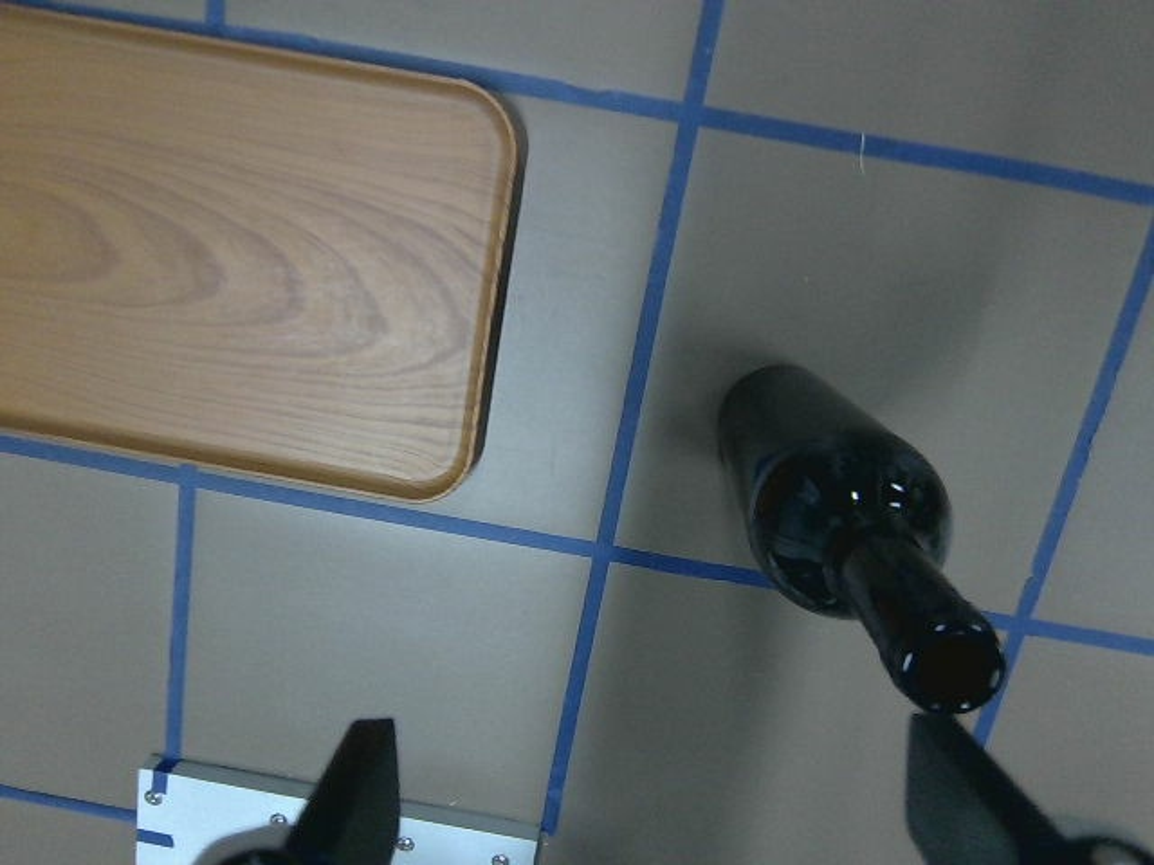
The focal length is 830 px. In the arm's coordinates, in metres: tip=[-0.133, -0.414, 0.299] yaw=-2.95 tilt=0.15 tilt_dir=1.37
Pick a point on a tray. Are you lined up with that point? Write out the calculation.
Tray: at (255, 238)
Where the gripper would land: (637, 403)
Offset right in the image ≈ -0.203 m
Offset up in the image ≈ 0.090 m
Image right, in the arm's axes = (cos(yaw), sin(yaw)) = (cos(-2.95), sin(-2.95)) = (-0.982, -0.190)
Image up, in the arm's axes = (-sin(yaw), cos(yaw)) = (0.190, -0.982)
Move = offset right × image right + offset up × image up = -0.203 × (-0.982, -0.190) + 0.090 × (0.190, -0.982) = (0.216, -0.050) m
Goal = tip + move = (-0.133, -0.414) + (0.216, -0.050) = (0.083, -0.464) m
Length of the move = √(0.216² + (-0.050)²) = 0.222 m
Lined up (within 0.02 m)? 0.222 ≥ 0.02, so no
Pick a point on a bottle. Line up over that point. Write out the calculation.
Bottle: at (842, 505)
Where the gripper would land: (637, 403)
Offset right in the image ≈ 0.068 m
Offset up in the image ≈ 0.001 m
Image right, in the arm's axes = (cos(yaw), sin(yaw)) = (cos(-2.95), sin(-2.95)) = (-0.982, -0.190)
Image up, in the arm's axes = (-sin(yaw), cos(yaw)) = (0.190, -0.982)
Move = offset right × image right + offset up × image up = 0.068 × (-0.982, -0.190) + 0.001 × (0.190, -0.982) = (-0.067, -0.014) m
Goal = tip + move = (-0.133, -0.414) + (-0.067, -0.014) = (-0.200, -0.428) m
Length of the move = √((-0.067)² + (-0.014)²) = 0.068 m
Lined up already (within 0.02 m)? 0.068 ≥ 0.02, so no
